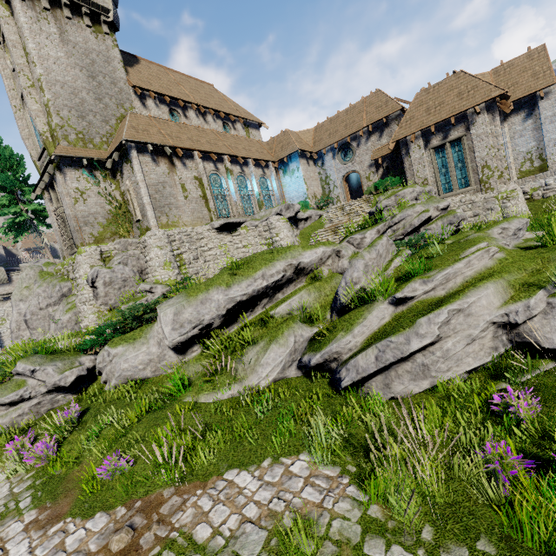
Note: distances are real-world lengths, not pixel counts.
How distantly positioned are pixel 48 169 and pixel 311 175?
2143 cm

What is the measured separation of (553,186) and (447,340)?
19276 mm

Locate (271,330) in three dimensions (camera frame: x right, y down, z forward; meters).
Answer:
(-0.21, 1.68, 8.88)

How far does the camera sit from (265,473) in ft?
16.5

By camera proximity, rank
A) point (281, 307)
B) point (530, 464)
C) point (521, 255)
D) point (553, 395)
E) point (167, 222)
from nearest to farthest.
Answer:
1. point (530, 464)
2. point (553, 395)
3. point (521, 255)
4. point (281, 307)
5. point (167, 222)

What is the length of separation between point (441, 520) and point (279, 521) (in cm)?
219

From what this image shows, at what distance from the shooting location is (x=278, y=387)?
806 cm

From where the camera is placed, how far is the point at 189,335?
9.24 metres

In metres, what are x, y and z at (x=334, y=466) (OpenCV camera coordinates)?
(0.99, 3.26, 4.82)

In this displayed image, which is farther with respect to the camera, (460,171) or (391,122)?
(391,122)

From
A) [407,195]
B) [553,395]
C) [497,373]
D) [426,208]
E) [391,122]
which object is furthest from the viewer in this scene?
[391,122]

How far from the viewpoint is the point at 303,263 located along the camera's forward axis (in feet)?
33.8

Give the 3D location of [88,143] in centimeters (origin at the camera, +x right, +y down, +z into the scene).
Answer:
(-1286, -909, 1883)

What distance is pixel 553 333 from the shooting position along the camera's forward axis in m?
5.24

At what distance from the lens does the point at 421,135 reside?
20.6 metres

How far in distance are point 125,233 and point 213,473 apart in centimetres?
1863

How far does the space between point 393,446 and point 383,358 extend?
1.76 metres

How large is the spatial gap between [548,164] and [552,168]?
40 centimetres

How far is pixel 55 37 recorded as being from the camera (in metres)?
18.2

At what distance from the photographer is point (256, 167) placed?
26.9 m

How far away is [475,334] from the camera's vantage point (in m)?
5.71

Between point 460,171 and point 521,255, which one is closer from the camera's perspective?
point 521,255

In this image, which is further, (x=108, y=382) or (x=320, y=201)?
(x=320, y=201)
